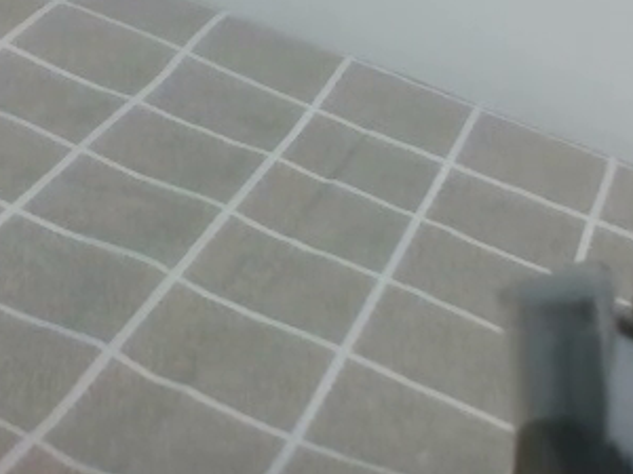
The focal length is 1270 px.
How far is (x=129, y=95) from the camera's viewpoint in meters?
0.39

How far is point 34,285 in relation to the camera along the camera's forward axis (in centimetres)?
30.4

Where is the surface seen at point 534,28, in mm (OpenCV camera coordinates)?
(73, -70, 443)

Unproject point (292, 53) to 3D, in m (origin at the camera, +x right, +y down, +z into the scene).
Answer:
(-0.009, -0.064, 0.447)

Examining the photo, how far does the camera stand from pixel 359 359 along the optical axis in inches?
12.63

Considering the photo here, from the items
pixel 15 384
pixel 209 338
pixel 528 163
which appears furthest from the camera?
pixel 528 163

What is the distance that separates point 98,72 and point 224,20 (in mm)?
70

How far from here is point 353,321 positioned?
0.33 metres

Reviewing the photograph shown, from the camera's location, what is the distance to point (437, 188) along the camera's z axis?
408 millimetres

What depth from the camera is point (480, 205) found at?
0.41 meters

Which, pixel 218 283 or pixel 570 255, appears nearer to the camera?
pixel 218 283

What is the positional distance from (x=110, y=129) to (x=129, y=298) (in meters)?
0.08

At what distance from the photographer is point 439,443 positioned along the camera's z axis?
11.95 inches

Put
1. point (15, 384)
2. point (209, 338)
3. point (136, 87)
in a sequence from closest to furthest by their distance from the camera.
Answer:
point (15, 384) < point (209, 338) < point (136, 87)

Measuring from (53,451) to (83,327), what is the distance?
4.2 centimetres

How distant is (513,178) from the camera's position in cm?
43.0

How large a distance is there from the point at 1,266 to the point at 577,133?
0.23 metres

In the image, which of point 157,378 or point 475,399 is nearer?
point 157,378

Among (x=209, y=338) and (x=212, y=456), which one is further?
(x=209, y=338)

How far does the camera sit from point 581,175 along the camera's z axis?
445mm

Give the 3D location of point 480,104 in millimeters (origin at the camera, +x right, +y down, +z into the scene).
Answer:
(57, -47, 463)

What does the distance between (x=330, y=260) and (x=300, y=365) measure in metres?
0.05
